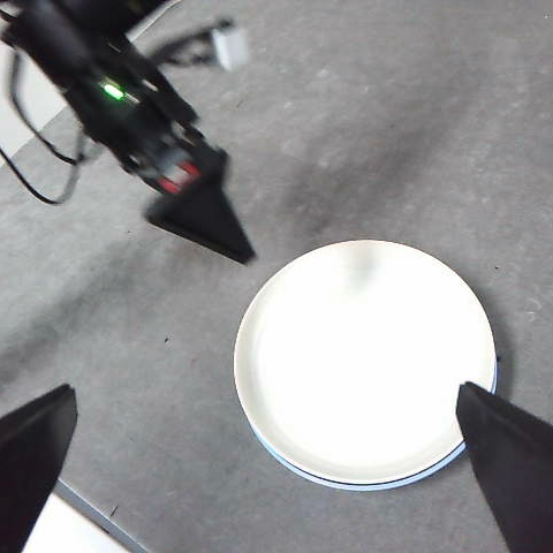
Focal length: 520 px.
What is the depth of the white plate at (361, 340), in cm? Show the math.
Real size ≈ 20.4 cm
Edges: (235, 364), (494, 364)
Apparent size = 494 − 235 = 259 px
Distance from the camera = focal length × real size ÷ apparent size = 520 × 20.4 ÷ 259 = 41.0 cm
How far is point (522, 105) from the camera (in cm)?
55.1
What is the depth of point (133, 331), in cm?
53.3
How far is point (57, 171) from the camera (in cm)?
75.0
